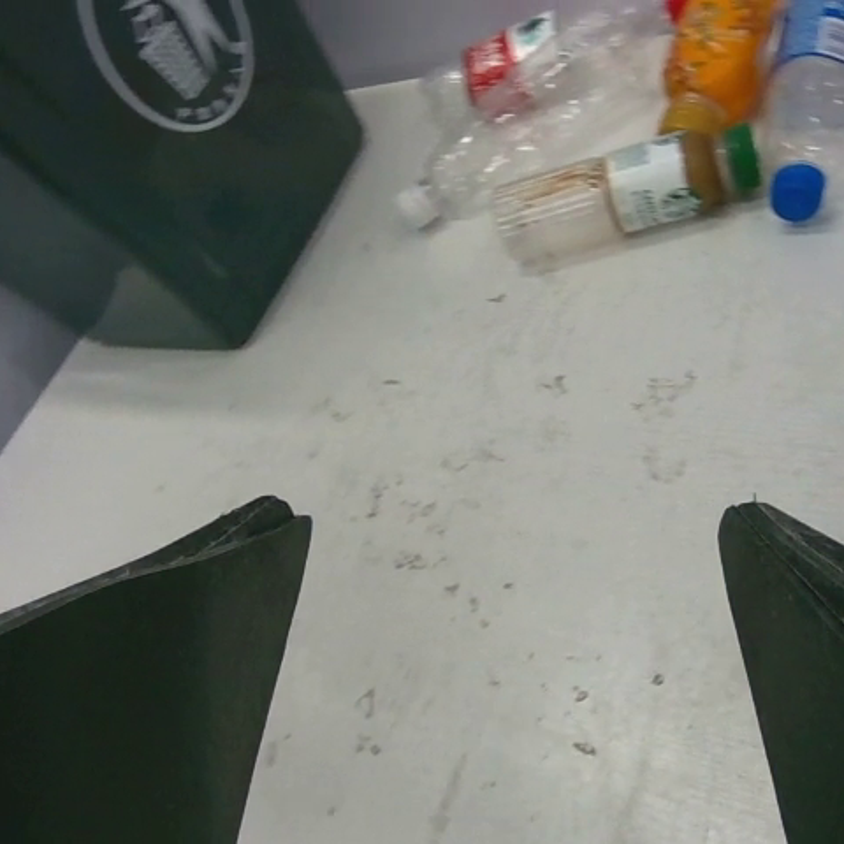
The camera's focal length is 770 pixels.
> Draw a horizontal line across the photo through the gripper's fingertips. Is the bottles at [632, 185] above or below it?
Above.
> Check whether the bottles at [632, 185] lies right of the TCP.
Yes.
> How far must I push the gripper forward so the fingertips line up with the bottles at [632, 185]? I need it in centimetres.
32.9
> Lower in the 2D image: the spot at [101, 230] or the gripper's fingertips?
The gripper's fingertips.
